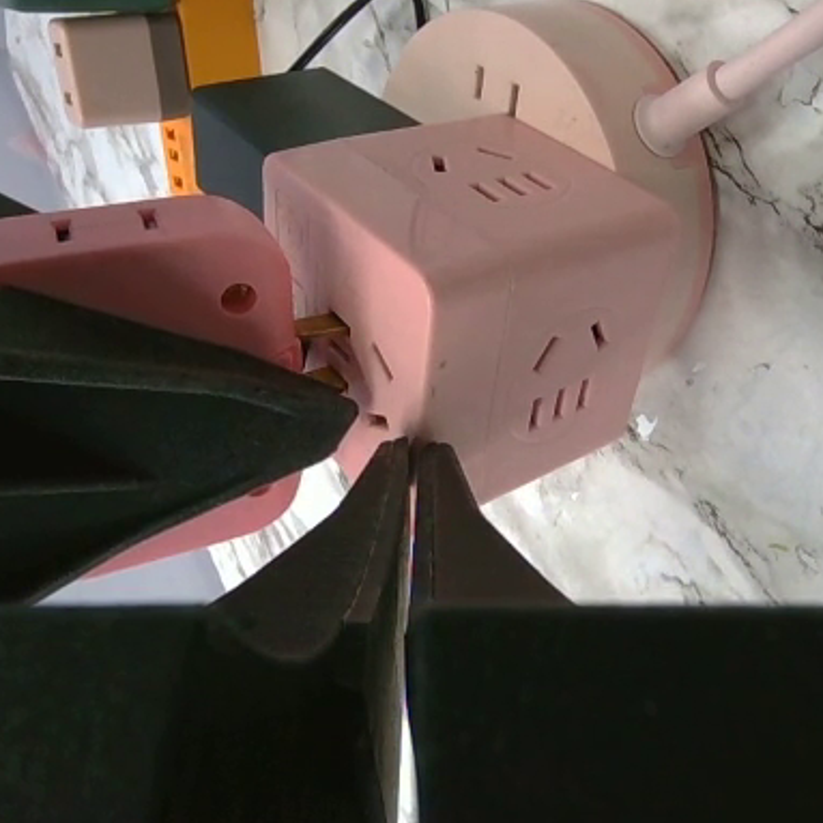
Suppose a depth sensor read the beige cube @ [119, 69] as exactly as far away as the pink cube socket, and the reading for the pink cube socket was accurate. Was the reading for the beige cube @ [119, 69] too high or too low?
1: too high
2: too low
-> 2
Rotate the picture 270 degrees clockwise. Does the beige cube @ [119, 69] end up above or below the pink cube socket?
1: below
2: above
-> 1
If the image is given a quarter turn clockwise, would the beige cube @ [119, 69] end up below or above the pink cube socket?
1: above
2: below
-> 1
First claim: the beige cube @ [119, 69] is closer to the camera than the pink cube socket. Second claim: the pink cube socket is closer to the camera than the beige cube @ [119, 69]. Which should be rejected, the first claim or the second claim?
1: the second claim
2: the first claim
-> 2
